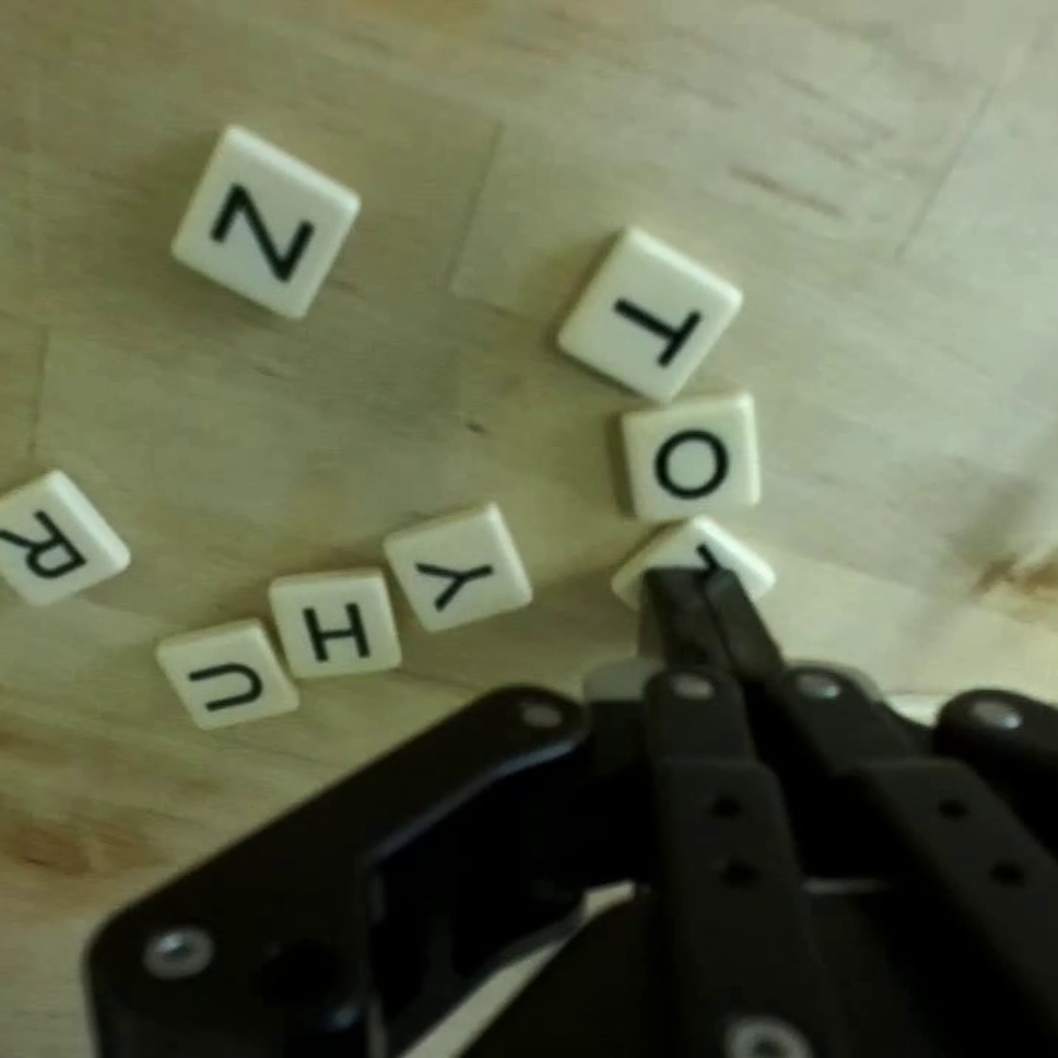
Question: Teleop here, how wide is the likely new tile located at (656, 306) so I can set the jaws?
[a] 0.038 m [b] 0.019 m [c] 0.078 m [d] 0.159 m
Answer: [b] 0.019 m

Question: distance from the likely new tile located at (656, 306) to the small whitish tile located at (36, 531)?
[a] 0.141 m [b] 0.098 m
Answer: [b] 0.098 m

